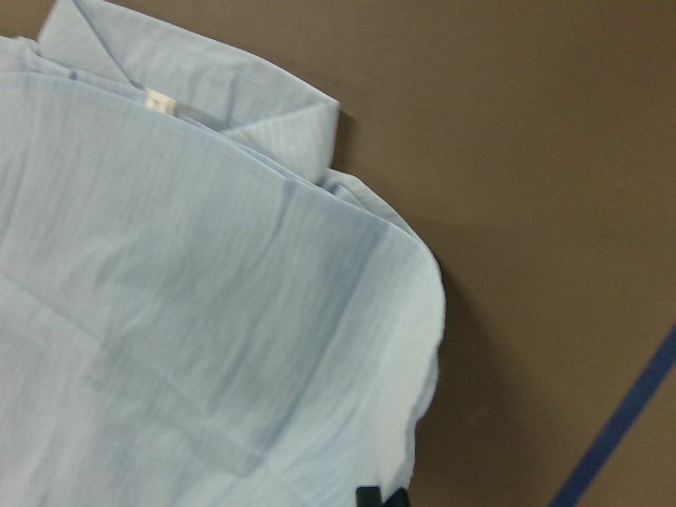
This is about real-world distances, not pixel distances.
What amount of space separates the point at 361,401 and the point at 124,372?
0.516 feet

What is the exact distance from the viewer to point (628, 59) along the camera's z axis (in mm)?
234

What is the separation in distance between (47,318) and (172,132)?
0.510 ft

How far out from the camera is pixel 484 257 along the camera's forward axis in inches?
10.05

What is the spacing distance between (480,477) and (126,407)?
8.62 inches

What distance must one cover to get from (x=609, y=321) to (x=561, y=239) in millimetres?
46

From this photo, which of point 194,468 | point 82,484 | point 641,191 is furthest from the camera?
point 82,484

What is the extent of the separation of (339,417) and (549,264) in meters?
0.139

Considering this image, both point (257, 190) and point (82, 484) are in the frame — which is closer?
point (257, 190)

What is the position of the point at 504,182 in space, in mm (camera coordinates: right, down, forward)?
(85, -36, 252)

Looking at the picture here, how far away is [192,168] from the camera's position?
293mm

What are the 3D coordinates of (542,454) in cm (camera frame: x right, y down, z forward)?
(10.4, 10.4, 25.0)

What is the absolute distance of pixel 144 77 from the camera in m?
0.303

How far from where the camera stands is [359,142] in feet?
0.889

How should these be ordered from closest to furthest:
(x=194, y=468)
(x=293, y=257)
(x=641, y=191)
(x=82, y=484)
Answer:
1. (x=641, y=191)
2. (x=293, y=257)
3. (x=194, y=468)
4. (x=82, y=484)

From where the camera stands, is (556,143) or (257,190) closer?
(556,143)

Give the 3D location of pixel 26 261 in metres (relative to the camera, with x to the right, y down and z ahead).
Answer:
(-0.212, 0.006, 0.331)

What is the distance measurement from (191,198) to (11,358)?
0.181m

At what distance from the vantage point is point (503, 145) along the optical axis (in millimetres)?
251

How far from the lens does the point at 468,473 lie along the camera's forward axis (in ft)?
0.854

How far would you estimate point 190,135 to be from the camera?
293mm

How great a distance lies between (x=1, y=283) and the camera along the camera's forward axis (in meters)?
0.337

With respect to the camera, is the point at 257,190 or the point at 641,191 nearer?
the point at 641,191
